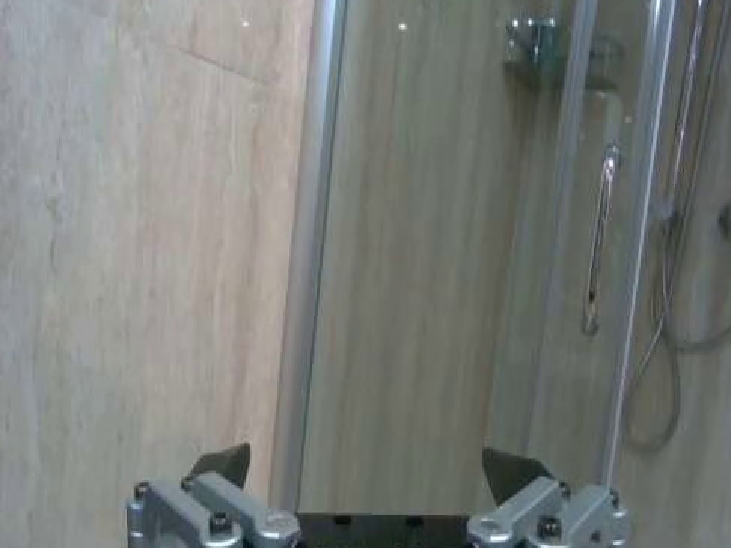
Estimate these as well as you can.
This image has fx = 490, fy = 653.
| relative depth the spot at (431, 313) wrt the spot at (553, 530) (meters) | 0.511 |
| the spot at (187, 181) or the spot at (639, 389) in front | spot at (187, 181) |
| camera proximity the spot at (243, 182) vs the spot at (706, 21) | spot at (243, 182) |
| the spot at (578, 318) depth (from camera) (meters) | 0.534 |
| the spot at (706, 21) → the spot at (639, 389) length (meters) | 0.653 |
